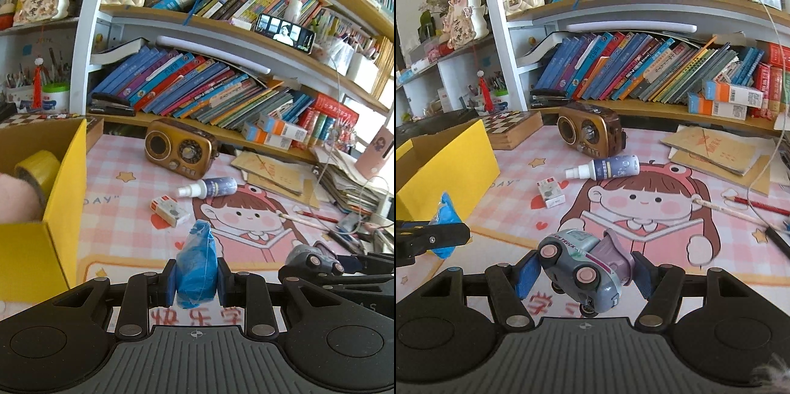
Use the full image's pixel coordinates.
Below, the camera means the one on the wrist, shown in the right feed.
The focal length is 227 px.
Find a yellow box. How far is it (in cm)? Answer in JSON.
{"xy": [441, 170], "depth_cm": 27.6}
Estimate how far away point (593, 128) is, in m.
0.371
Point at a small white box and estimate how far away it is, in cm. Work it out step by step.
Location: (551, 191)
Edge pixels: (541, 196), (561, 188)
Size in pixels = sqrt((561 - 541)**2 + (196 - 188)**2) = 22 px
True size ~ 3.1 cm
Depth = focal length * true size / size in pixels = 227 * 3.1 / 22 = 32.0 cm
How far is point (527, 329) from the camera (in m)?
0.053
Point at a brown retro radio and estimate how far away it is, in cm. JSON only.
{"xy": [592, 130], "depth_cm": 37.4}
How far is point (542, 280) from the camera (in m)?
0.239
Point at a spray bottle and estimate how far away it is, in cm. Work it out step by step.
Location: (608, 168)
Edge pixels: (563, 174), (639, 164)
Size in pixels = sqrt((639 - 563)**2 + (174 - 164)**2) = 77 px
True size ~ 12.2 cm
Depth = focal length * true size / size in pixels = 227 * 12.2 / 77 = 36.0 cm
